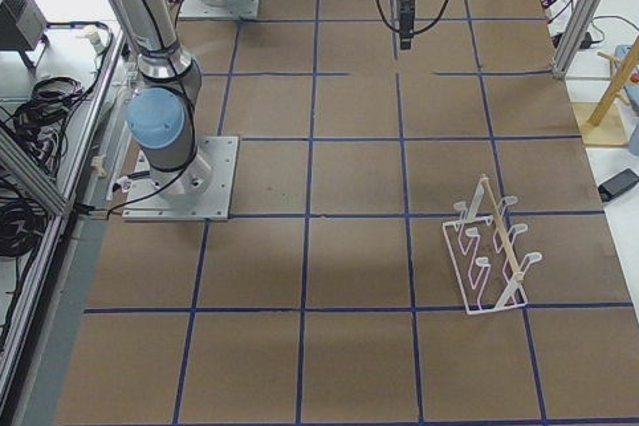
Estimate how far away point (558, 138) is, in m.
1.294
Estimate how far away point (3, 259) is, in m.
1.863
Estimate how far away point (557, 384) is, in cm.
97.9
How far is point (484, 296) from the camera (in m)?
1.067
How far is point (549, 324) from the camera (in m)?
1.040
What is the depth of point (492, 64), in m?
1.441
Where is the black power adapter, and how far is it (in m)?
(617, 185), 1.287 m
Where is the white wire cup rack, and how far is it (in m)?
(481, 238), 1.146 m
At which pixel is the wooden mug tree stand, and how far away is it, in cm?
(602, 121), 139.2 cm
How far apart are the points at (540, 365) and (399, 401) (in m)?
0.300
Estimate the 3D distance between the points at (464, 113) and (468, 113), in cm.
1.1
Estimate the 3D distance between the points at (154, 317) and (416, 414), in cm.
59.2
